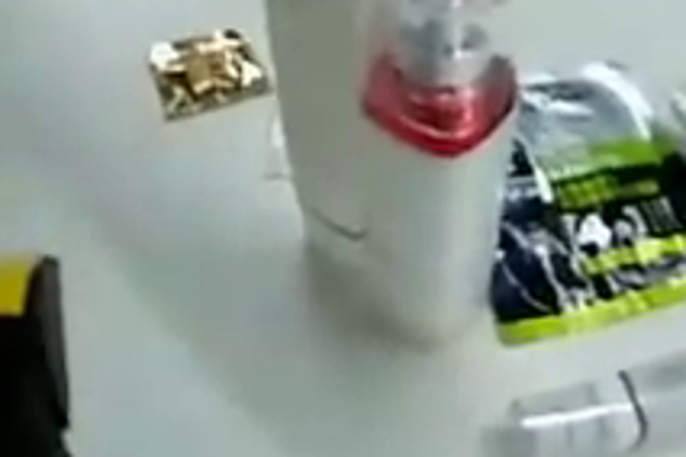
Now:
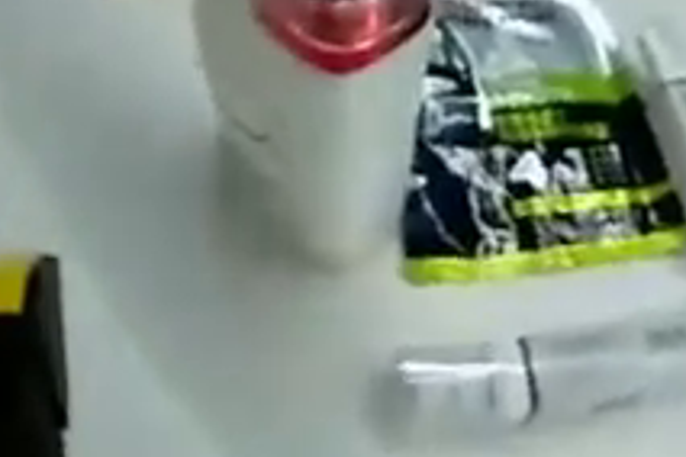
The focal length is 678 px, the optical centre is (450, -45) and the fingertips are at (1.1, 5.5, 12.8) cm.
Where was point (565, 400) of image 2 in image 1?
[668, 420]
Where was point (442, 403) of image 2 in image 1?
[559, 442]
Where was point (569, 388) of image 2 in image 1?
[671, 409]
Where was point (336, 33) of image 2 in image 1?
[443, 123]
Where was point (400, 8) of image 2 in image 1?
[493, 97]
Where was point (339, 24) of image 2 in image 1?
[444, 115]
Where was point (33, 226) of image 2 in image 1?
[129, 332]
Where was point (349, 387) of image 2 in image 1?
[463, 445]
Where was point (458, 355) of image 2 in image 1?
[568, 398]
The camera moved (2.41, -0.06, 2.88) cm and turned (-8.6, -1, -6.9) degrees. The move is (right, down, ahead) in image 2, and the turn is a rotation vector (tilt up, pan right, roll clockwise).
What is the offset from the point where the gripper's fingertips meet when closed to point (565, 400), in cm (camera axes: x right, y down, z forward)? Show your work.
In image 1: (668, 420)
Lens distortion: too large to triangulate
Depth ≈ 17.4 cm
Right of the camera ≈ 3.5 cm
Down from the camera ≈ 13.8 cm
From the fingertips = (right, down, depth) - fingertips = (3.5, 13.8, 17.4) - (1.1, 5.5, 12.8) = (2.4, 8.3, 4.6) cm
Between the fingers? no
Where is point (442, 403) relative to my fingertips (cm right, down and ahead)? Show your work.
In image 1: (559, 442)
Lens distortion: too large to triangulate
Depth ≈ 17.2 cm
Right of the camera ≈ -0.2 cm
Down from the camera ≈ 13.6 cm
From the fingertips = (right, down, depth) - fingertips = (-0.2, 13.6, 17.2) - (1.1, 5.5, 12.8) = (-1.3, 8.1, 4.4) cm
Between the fingers? no
